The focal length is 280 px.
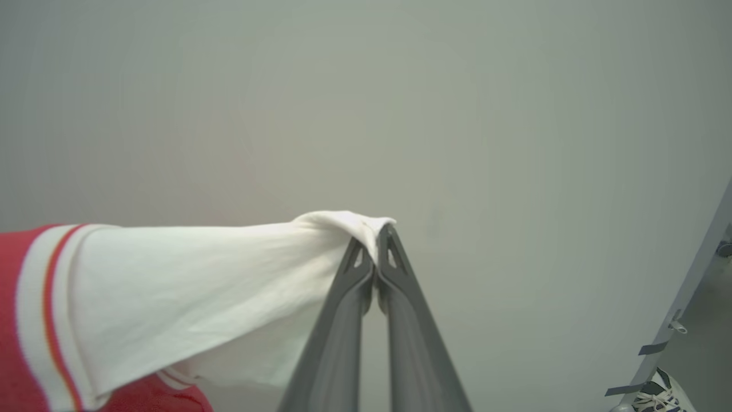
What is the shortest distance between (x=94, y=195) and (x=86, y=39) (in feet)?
0.436

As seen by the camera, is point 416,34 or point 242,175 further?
point 242,175

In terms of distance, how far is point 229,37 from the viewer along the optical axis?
0.216 metres

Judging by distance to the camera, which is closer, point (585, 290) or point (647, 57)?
point (647, 57)

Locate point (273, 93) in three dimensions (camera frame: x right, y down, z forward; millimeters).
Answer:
(-77, -93, 234)

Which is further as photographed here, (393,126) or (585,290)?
(585,290)

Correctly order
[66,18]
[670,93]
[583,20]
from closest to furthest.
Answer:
[66,18] → [583,20] → [670,93]

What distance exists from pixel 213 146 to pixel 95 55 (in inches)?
4.33

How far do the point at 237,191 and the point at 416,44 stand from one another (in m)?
0.203

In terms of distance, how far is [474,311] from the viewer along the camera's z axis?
1.097 feet

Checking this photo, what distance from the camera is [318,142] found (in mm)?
249

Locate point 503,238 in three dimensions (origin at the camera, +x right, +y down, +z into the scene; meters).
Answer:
(0.149, 0.036, 0.298)

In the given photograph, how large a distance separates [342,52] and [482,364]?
40.9 cm

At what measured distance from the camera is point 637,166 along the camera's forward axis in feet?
0.932

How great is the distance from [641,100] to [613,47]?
0.064 m

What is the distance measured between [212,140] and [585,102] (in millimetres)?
342

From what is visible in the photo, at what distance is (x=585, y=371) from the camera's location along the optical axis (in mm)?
403

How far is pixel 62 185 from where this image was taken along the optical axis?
0.244 metres

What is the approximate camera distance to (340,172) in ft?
0.852

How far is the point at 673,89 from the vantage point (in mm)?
261

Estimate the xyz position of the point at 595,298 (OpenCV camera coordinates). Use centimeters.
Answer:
(29.2, 11.9, 34.4)

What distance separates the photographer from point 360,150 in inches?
10.01

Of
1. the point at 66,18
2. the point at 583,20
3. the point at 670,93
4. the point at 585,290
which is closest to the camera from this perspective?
the point at 66,18
